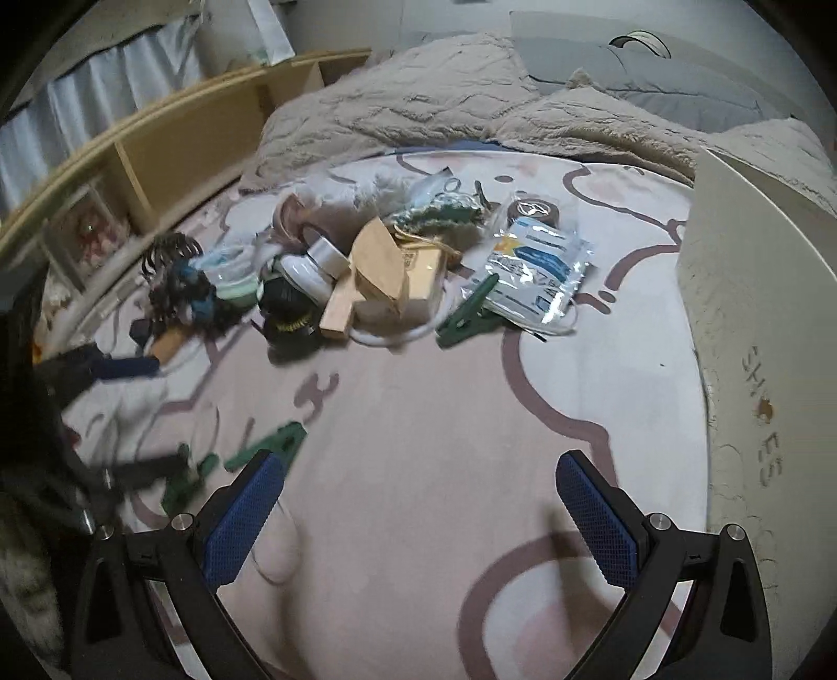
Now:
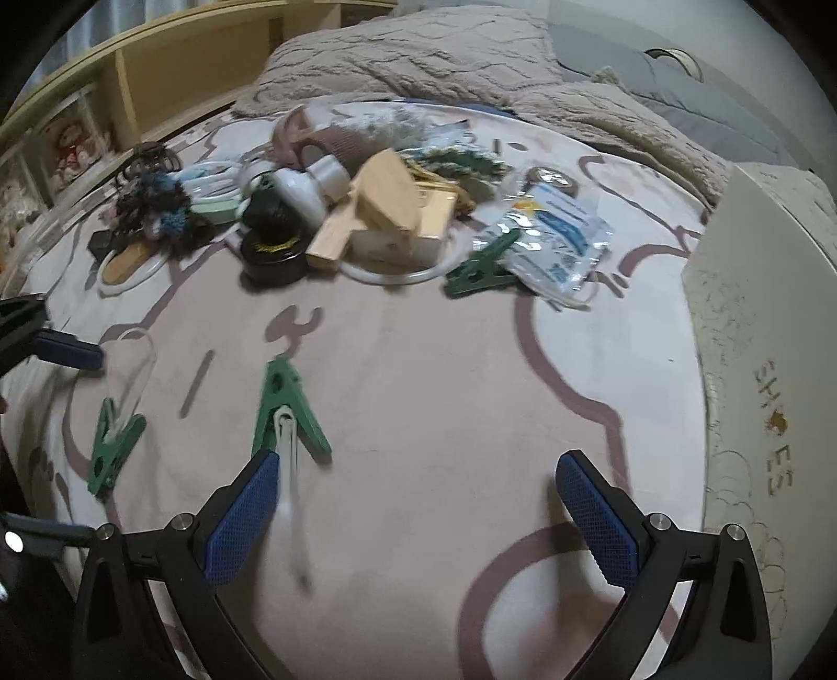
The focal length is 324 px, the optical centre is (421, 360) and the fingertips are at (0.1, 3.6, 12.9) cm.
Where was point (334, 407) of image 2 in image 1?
[346, 452]
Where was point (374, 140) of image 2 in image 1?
[362, 212]
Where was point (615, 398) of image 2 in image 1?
[601, 414]
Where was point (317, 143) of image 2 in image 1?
[312, 225]
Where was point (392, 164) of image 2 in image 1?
[379, 234]
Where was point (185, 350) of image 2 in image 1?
[230, 419]
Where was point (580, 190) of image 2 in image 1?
[560, 214]
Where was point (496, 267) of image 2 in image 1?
[483, 311]
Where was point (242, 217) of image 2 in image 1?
[260, 303]
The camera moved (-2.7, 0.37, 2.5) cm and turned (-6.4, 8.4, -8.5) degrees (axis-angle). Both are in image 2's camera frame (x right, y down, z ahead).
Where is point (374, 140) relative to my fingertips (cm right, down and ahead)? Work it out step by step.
Match in image 1: (362, 212)
Lens distortion: too large to triangulate
Depth ≈ 19.2 cm
Right of the camera ≈ -3.4 cm
Down from the camera ≈ -15.8 cm
Offset = (right, down, depth) - fingertips = (-3.4, -15.8, 19.2) - (0.1, 3.6, 12.9) = (-3.5, -19.4, 6.3) cm
Would the fingertips close on that exact spot? no
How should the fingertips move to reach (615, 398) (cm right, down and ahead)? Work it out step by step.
Match in image 1: (601, 414)
Lens distortion: too large to triangulate
Depth ≈ 13.6 cm
Right of the camera ≈ 9.4 cm
Down from the camera ≈ 1.8 cm
Offset = (right, down, depth) - fingertips = (9.4, 1.8, 13.6) - (0.1, 3.6, 12.9) = (9.3, -1.8, 0.7) cm
Would the fingertips close on that exact spot? no
